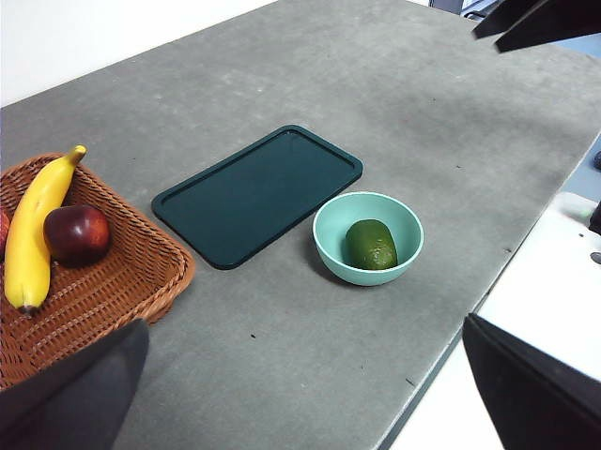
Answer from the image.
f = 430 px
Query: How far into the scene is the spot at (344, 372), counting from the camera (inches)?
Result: 16.1 in.
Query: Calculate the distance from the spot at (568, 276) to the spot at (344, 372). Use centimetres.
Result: 28.8 cm.
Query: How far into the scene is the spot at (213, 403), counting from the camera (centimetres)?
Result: 38.8 cm.
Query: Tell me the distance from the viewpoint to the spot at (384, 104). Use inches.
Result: 29.3 in.
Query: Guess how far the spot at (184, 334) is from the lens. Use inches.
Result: 17.2 in.
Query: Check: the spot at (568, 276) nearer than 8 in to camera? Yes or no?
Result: No.
